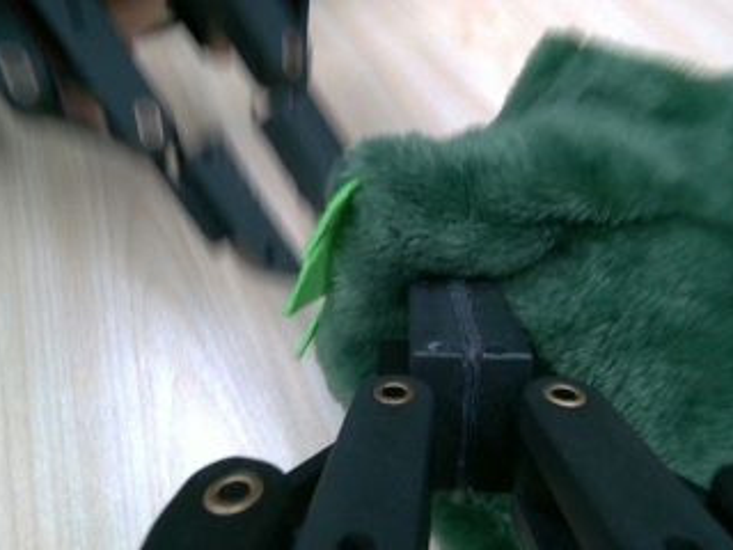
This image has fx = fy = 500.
The surface at <456, 335> lies at a distance from the surface at <161, 299> of about 0.14 m.
The range from the camera to the surface at <402, 429> is 0.06 m.
Along the optical axis, the surface at <161, 299> is offset behind the surface at <456, 335> by 0.11 m.
The camera's distance to the surface at <3, 266> comes out to 0.21 m.
The real-world distance between the surface at <402, 429> and the surface at <280, 429> is approximately 0.10 m.
Comparing how far the surface at <108, 312> and the surface at <280, 429> are from the camera, the nearer is the surface at <280, 429>.
The distance between the lens and the surface at <534, 177> is 0.09 m.
